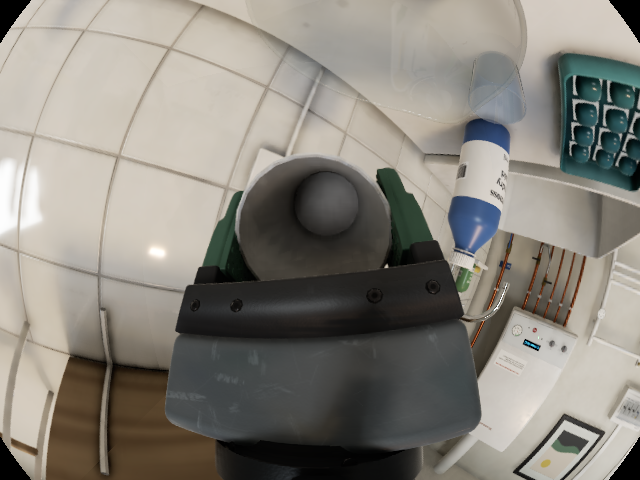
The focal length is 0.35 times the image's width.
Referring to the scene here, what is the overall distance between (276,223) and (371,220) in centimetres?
6.3

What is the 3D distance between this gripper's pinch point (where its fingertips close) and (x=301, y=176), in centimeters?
4.5

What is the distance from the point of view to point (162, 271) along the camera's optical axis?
0.804 feet

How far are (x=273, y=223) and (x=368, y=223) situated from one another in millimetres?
62

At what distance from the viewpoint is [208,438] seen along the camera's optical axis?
0.187 m

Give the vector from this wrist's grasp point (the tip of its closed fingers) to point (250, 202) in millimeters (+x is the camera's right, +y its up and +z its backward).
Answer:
(-31, -3, 26)

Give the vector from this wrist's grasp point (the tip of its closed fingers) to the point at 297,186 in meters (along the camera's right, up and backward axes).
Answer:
(-0.017, 0.024, -0.057)

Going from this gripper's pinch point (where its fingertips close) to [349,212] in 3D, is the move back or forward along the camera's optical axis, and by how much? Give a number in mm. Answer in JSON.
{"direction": "forward", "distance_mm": 62}

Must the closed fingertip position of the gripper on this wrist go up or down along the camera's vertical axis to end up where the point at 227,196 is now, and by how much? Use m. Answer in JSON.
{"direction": "up", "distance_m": 0.036}

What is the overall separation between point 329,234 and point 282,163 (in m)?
0.114

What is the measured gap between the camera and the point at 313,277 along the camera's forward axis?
70mm

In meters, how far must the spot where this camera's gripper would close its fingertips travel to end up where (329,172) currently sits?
0.064

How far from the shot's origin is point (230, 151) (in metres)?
0.261

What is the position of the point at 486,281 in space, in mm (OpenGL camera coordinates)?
(1050, -262, -1142)

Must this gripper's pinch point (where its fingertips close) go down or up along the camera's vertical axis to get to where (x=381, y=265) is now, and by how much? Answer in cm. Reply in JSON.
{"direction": "down", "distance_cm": 3.3}

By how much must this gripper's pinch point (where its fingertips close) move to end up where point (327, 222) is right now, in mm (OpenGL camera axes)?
(9, -6, -66)

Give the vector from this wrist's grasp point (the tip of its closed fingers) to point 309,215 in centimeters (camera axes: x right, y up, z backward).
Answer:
(-0.7, 0.0, -6.6)

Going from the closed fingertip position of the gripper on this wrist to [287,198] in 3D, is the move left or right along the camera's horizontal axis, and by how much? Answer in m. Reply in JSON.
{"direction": "left", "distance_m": 0.023}

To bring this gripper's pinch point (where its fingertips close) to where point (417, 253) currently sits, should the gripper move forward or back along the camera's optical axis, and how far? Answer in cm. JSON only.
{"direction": "back", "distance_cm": 5.6}

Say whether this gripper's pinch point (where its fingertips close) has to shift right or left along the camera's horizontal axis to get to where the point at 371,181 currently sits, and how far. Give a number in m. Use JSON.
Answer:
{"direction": "right", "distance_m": 0.023}
